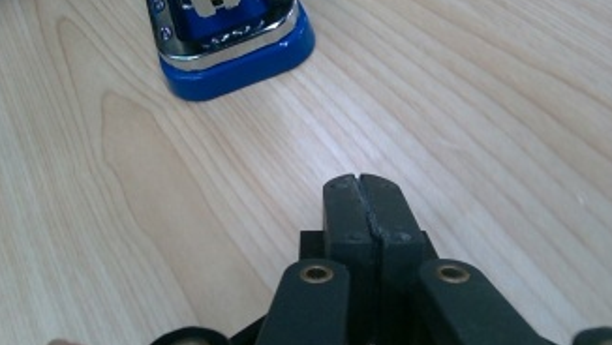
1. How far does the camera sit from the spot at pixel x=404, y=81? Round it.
14 cm
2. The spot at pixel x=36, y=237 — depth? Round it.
14 cm
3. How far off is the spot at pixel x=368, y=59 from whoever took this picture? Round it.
15 cm
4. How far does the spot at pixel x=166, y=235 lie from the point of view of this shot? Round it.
13 cm
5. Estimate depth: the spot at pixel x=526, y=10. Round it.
15 cm
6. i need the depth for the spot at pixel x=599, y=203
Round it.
11 cm
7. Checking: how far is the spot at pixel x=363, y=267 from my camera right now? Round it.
8 cm
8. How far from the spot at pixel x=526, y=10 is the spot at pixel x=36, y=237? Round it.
19 cm
